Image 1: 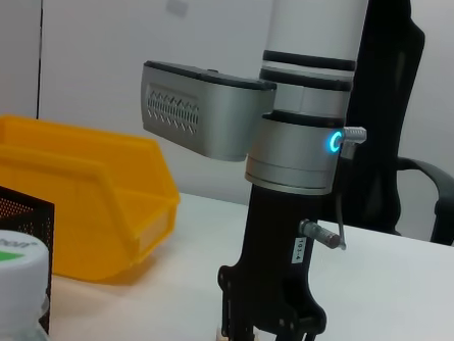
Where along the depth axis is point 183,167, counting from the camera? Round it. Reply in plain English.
The camera is 92 cm from point 183,167.
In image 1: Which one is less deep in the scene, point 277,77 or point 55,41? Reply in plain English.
Point 277,77 sits closer.
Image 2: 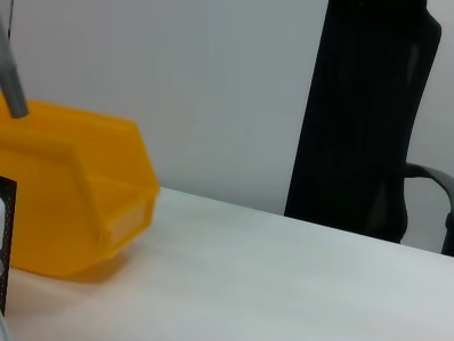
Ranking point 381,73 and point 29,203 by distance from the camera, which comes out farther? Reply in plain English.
Point 381,73 is the farther one.
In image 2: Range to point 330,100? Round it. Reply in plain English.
Close to 175 cm.
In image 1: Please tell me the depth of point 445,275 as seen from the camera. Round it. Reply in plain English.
Somewhere near 71 cm.
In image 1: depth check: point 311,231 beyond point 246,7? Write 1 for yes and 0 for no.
0
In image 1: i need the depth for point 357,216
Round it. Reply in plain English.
Looks like 178 cm.
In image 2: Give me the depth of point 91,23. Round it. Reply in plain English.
Looks like 88 cm.
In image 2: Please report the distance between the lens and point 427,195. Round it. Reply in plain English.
Roughly 252 cm.
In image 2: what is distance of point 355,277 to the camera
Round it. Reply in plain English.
69 cm, roughly.
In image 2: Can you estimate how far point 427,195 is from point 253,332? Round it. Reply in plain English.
It's about 210 cm.
